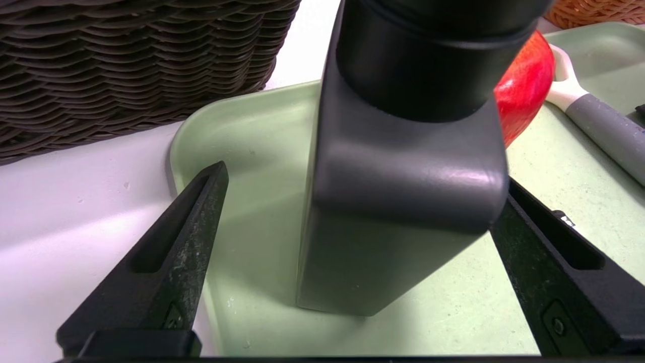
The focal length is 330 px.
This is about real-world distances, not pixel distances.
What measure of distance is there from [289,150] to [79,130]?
0.103m

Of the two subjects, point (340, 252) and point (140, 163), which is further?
point (140, 163)

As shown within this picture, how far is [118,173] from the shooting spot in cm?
15.9

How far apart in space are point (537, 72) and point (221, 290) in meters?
0.155

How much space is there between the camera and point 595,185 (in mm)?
186

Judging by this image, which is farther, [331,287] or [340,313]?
[340,313]

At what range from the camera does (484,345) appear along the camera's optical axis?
13.6cm

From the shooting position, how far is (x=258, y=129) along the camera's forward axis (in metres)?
0.180

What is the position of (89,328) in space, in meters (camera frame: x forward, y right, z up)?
(0.061, -0.044, -0.029)

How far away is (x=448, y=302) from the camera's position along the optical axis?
14.3 cm

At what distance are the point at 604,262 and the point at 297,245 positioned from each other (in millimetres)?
107

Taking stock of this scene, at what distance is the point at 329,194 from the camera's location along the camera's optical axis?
0.055m

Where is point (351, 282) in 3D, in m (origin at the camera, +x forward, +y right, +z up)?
(0.092, 0.009, -0.029)

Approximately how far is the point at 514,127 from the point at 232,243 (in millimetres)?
132

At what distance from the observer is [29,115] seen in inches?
5.19

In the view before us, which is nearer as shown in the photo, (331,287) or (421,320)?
(331,287)

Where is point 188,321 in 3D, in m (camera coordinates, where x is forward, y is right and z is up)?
(0.085, -0.035, -0.038)

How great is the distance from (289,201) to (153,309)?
9.6 cm

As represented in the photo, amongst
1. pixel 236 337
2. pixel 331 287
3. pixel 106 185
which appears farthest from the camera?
pixel 106 185

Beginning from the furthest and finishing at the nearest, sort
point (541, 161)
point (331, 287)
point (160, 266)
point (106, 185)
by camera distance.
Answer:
point (541, 161), point (106, 185), point (331, 287), point (160, 266)

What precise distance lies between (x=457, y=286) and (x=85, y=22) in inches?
6.76

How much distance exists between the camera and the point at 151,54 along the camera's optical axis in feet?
0.404

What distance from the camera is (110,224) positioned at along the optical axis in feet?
0.479
